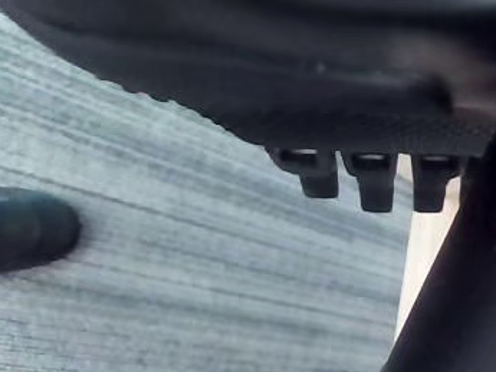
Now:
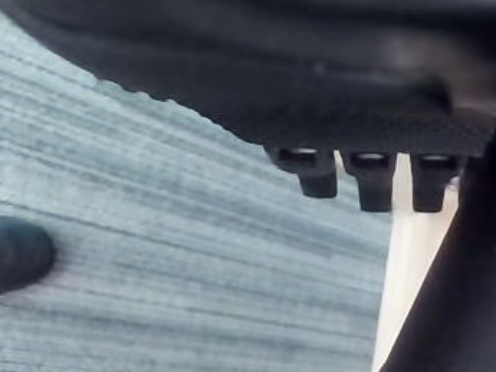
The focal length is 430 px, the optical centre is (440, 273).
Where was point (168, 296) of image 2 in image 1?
[193, 277]
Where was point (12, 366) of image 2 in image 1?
[37, 343]
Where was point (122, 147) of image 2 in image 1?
[147, 122]
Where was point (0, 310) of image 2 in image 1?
[25, 286]
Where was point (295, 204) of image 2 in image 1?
hidden
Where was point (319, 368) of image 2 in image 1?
[340, 354]
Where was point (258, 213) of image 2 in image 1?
[281, 195]
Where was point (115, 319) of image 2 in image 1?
[140, 298]
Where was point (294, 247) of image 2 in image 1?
[316, 231]
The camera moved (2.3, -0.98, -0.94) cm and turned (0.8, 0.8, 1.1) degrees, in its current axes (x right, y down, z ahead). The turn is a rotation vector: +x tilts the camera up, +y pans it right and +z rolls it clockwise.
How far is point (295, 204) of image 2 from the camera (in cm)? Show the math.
In image 1: hidden, so can't triangulate
Estimated depth ~ 57.2 cm
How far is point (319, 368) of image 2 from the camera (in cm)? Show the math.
In image 1: (340, 354)
Lens distortion: small
Without the rotation = (340, 354) rotated by (-0.8, -0.8, -1.1) degrees = (335, 362)
Shift in x = 335 - 319 = 16 px
Pixels from centre = 335 - 440 = -105 px
Depth = (focal length * move right - pixels from centre * move ahead) / shift = (430 * 2.3 - (-105) * (-0.94)) / 16 = (989 - 98.7) / 16 = 890.3 / 16 = 55.6 cm
